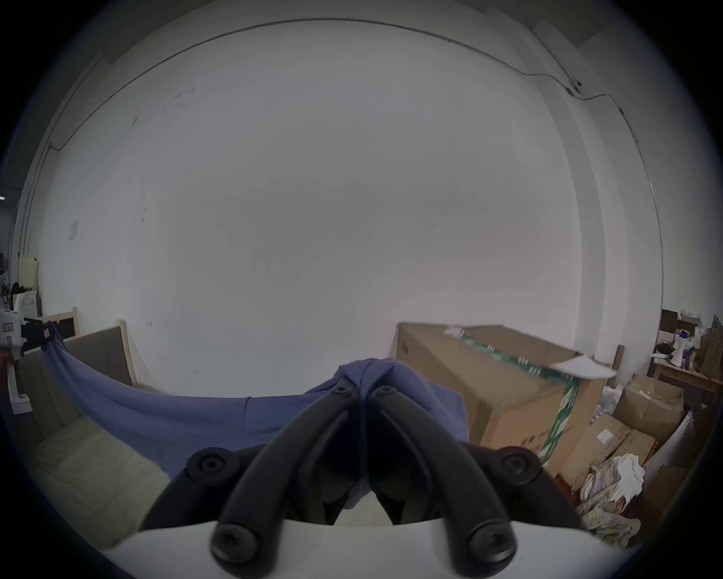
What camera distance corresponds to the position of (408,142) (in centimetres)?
82.1

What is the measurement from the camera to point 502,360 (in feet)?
1.51

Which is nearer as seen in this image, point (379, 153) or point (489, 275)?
point (379, 153)

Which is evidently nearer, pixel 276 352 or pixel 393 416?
pixel 393 416

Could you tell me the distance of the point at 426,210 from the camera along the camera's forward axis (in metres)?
0.85

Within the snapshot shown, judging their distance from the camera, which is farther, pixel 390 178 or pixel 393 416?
pixel 390 178

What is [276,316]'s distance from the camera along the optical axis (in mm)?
820

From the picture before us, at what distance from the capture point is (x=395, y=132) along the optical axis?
813mm

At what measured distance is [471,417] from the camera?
31.3cm

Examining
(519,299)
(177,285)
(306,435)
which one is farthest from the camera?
(519,299)

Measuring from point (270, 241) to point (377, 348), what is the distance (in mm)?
621

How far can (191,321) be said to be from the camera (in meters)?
0.78

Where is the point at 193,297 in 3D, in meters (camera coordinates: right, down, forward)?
(-0.757, 0.034, 0.771)

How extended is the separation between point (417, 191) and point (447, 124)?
47.4cm

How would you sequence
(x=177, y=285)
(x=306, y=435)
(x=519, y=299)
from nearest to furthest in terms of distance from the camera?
(x=306, y=435) < (x=177, y=285) < (x=519, y=299)

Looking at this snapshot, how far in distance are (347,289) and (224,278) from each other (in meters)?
0.53

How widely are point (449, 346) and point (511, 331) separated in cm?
47.0

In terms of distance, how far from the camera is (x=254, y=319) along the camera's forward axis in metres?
0.81

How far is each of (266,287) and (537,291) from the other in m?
1.39

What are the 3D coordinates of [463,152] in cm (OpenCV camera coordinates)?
(51.1, -68.6, 84.7)

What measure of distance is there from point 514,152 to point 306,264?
1323 mm

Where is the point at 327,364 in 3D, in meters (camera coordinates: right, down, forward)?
(-0.144, 0.311, 0.855)

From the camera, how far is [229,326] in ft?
2.62
